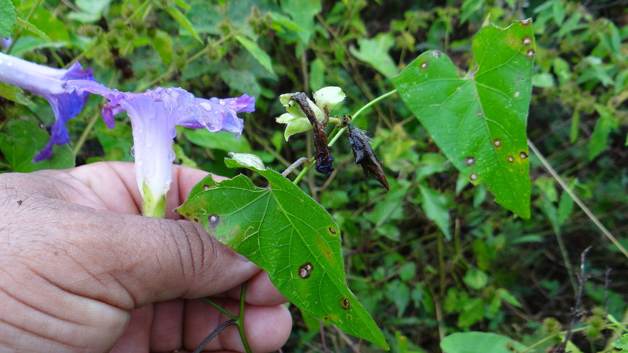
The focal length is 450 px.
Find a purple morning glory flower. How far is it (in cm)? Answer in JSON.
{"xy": [162, 128], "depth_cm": 15.2}
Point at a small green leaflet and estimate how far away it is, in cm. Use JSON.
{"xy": [283, 241], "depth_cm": 12.8}
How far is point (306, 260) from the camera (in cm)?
12.7
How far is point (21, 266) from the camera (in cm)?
11.6
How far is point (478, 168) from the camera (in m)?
0.14
